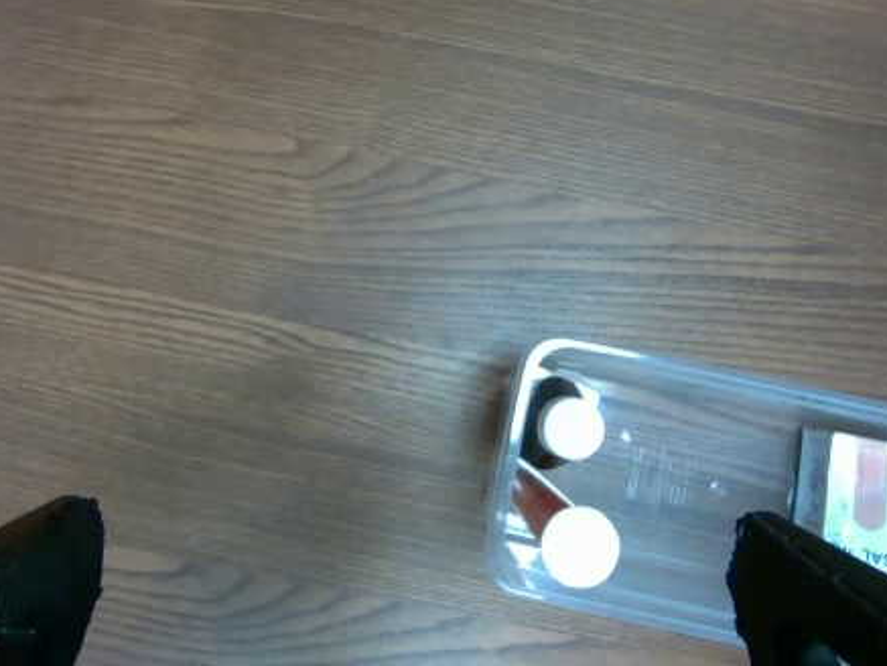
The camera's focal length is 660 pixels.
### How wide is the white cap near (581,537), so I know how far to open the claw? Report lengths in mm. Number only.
34

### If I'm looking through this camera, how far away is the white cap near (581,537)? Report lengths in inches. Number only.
11.3

